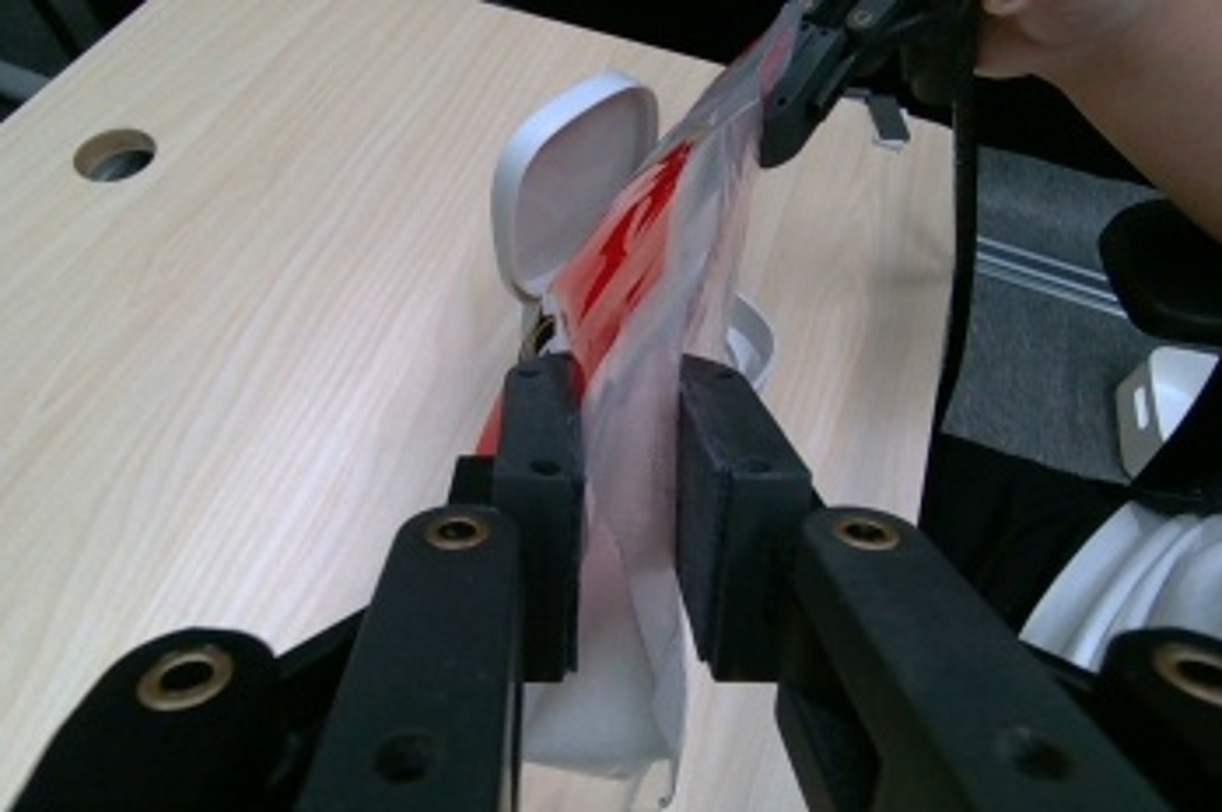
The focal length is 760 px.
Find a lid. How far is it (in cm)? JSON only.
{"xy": [572, 155], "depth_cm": 26.5}
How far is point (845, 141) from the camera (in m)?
0.51
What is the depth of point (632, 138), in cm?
28.1
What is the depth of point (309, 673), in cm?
6.9
